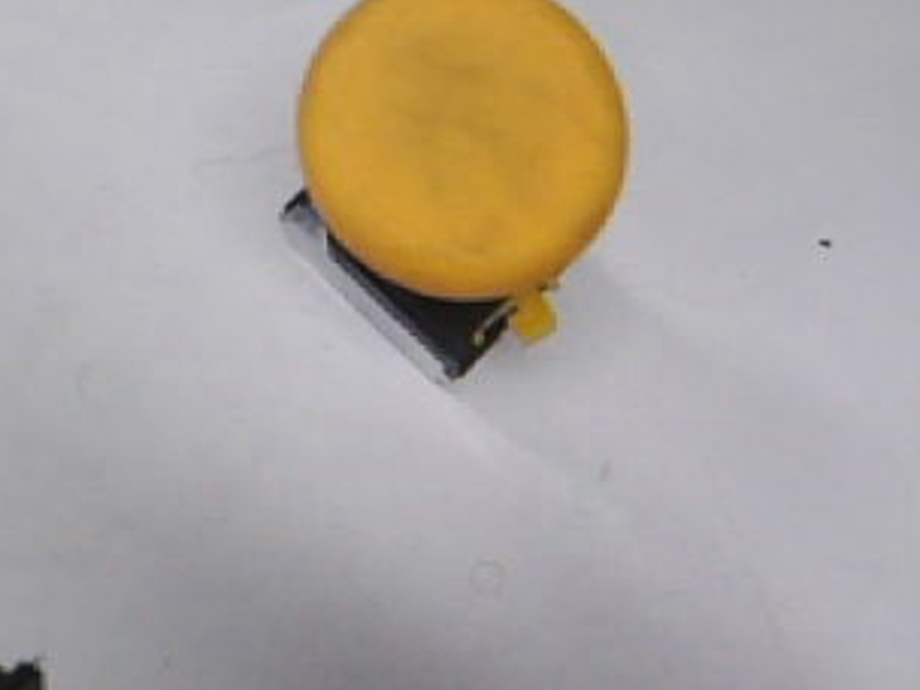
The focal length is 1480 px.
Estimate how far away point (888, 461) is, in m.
0.249
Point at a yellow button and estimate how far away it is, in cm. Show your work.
Location: (464, 119)
Edges: (301, 134), (624, 134)
Size in the image = 624 - 301 = 323 px
Physical size ~ 3.7 cm
Depth = focal length * physical size / size in the image = 1480 * 3.7 / 323 = 17.0 cm
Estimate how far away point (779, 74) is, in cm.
25.4
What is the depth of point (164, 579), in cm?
23.1
